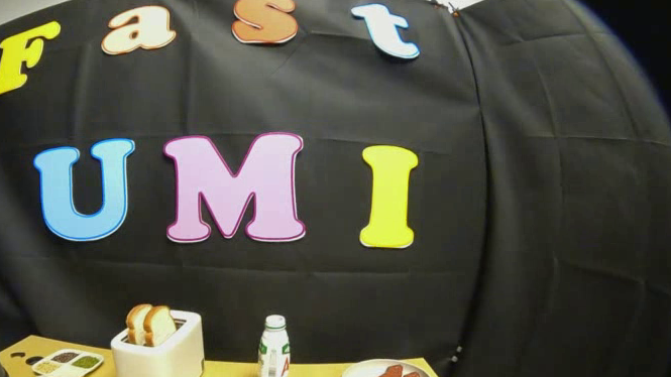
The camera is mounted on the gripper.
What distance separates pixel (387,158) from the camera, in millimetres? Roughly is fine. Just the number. 931
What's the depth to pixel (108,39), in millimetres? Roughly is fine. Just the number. 746
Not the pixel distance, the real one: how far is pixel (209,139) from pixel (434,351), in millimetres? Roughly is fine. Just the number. 1000
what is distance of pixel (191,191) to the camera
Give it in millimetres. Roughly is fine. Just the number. 768
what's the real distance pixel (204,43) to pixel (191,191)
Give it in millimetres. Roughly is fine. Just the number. 526
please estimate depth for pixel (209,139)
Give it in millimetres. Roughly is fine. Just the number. 800
